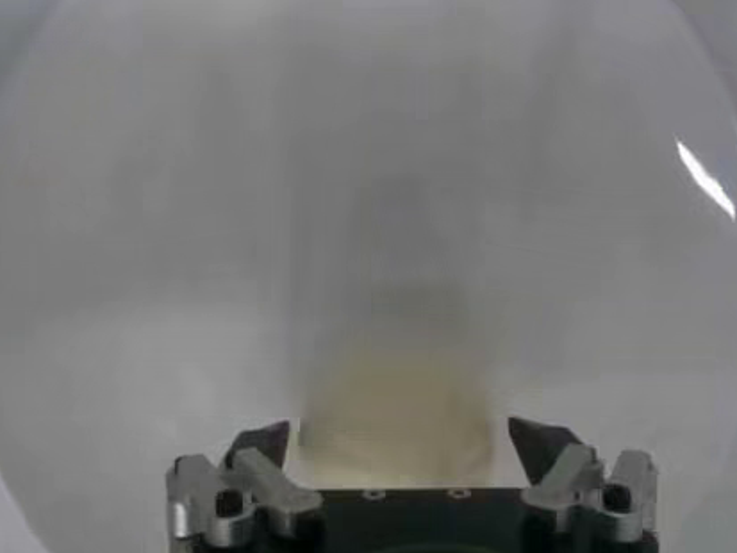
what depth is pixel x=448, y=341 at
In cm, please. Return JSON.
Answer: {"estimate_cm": 24.7}
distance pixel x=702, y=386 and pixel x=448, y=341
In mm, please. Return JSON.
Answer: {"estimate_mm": 122}
